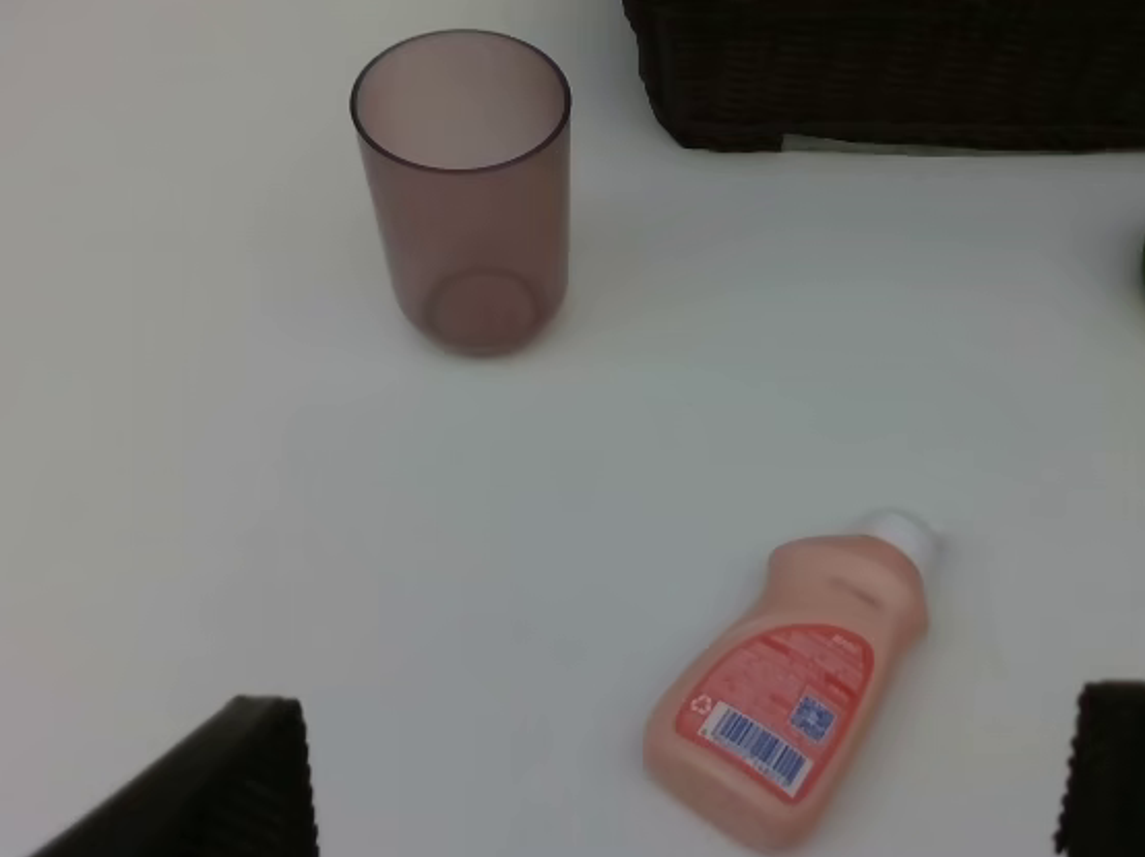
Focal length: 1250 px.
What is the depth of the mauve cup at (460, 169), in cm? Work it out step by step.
Real span ≈ 11.1 cm
Edges: (460, 32), (460, 352)
Apparent span = 352 − 32 = 320 px
Depth = focal length × real span / apparent span = 1250 × 11.1 / 320 = 43.4 cm
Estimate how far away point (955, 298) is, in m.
0.492
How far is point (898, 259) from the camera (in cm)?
50.2
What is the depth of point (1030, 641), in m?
0.408
